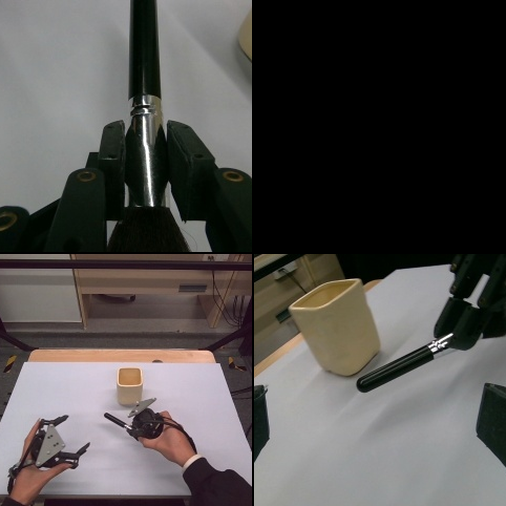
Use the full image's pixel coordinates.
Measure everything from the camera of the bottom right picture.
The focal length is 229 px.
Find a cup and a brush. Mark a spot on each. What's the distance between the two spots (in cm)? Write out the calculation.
Cup: at (336, 324), depth ≈ 27.4 cm
Brush: at (399, 365), depth ≈ 21.9 cm
Offset in the image plane ≈ 8.3 cm
Depth offset = 27.4 - 21.9 = 5.5 cm
Total distance = sqrt(offset in the image plane^2 + depth offset^2) = sqrt(8.3^2 + 5.5^2) = 10.0 cm
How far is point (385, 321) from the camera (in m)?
0.42
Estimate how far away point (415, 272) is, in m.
0.56
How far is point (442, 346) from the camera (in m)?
0.22
